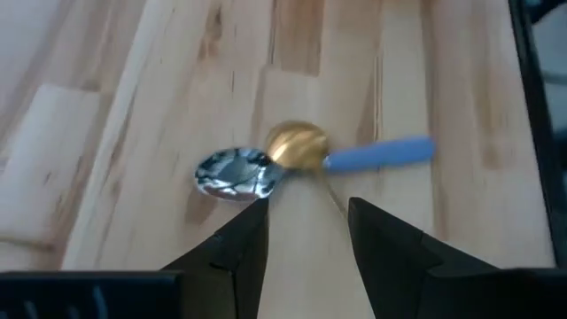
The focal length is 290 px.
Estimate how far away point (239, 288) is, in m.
0.06
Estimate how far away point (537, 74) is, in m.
0.24
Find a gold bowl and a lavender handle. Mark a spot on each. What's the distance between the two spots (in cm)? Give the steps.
Gold bowl: at (297, 144), depth ≈ 17.6 cm
Lavender handle: at (381, 155), depth ≈ 18.7 cm
Difference across the image ≈ 5.6 cm
Depth difference = 18.7 - 17.6 = 1.1 cm
Distance = √(difference across the image² + depth difference²) = √(5.6² + 1.1²) = 5.7 cm
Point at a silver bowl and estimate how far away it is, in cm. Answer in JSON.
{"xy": [232, 173], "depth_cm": 16.4}
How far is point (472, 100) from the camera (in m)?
0.23
